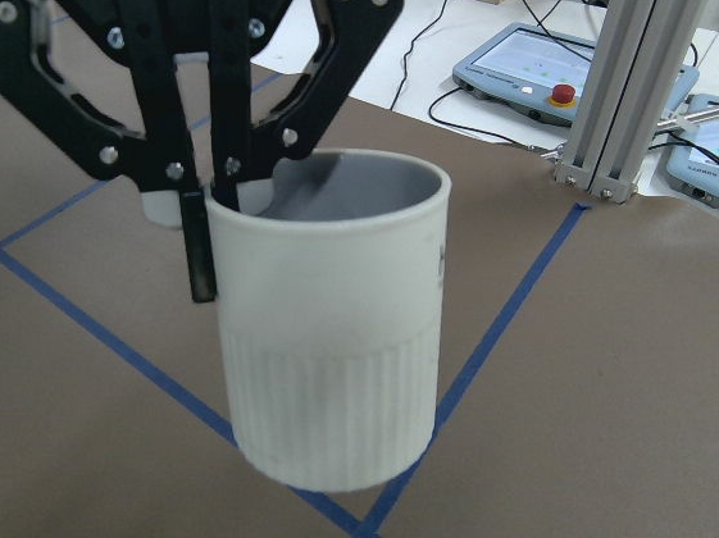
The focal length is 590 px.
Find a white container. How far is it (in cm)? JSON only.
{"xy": [330, 276], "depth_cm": 18.1}
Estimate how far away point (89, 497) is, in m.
0.357
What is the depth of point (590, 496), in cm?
34.7
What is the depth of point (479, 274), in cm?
48.3
